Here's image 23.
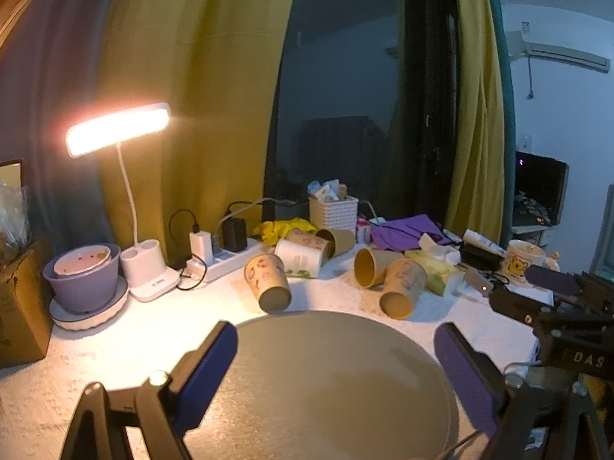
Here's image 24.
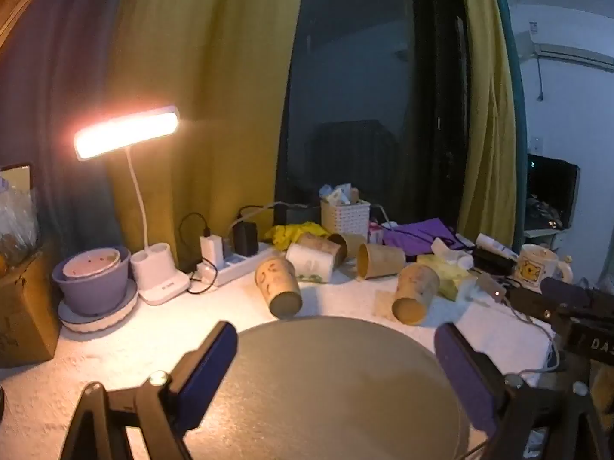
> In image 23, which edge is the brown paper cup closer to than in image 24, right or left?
Left.
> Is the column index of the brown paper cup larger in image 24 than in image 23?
Yes.
